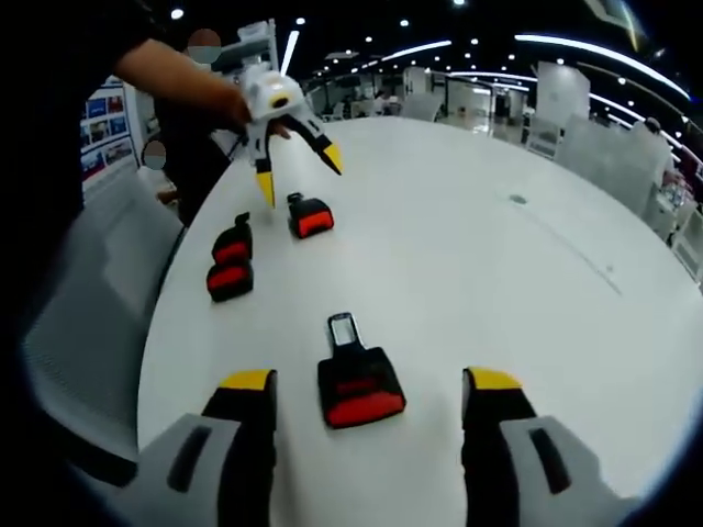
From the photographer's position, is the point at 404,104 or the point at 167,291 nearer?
the point at 167,291

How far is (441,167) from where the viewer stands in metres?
0.47

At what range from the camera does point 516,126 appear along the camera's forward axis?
148.43 inches

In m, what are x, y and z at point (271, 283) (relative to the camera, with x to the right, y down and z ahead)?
(-0.093, 0.015, 0.234)

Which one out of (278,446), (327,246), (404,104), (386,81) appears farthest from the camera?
(386,81)

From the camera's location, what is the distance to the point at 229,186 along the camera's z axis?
53.5 centimetres

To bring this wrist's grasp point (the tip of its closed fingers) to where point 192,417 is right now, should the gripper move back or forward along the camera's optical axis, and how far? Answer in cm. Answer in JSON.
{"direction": "back", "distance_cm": 7.3}

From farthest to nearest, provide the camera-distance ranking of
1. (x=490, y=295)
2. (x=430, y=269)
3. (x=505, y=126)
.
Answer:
(x=505, y=126) > (x=430, y=269) > (x=490, y=295)

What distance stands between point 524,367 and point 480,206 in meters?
0.27

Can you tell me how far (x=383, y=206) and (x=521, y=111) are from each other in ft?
20.09

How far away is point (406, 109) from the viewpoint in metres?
1.41

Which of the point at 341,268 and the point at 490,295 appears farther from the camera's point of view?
the point at 341,268

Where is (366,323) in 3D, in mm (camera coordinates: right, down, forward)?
(6, 44, 188)

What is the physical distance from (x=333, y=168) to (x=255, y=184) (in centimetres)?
28.5

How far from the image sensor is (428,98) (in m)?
1.24

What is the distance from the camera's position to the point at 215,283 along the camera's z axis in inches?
8.07

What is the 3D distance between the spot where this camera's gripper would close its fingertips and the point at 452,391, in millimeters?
66

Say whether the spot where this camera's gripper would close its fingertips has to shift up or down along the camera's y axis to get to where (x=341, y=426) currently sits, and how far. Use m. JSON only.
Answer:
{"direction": "down", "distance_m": 0.031}

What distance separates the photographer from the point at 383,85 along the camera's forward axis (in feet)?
15.13

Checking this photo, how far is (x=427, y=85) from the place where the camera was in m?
4.40

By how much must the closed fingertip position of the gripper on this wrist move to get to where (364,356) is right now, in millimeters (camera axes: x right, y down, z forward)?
(-1, -7, 14)

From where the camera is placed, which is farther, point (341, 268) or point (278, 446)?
point (341, 268)

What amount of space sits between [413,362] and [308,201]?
0.25 m

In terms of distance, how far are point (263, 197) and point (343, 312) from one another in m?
0.34

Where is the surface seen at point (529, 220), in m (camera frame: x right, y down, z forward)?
(0.273, -0.080, 0.293)

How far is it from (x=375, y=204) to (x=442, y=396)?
282mm

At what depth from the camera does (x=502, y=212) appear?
1.022 ft
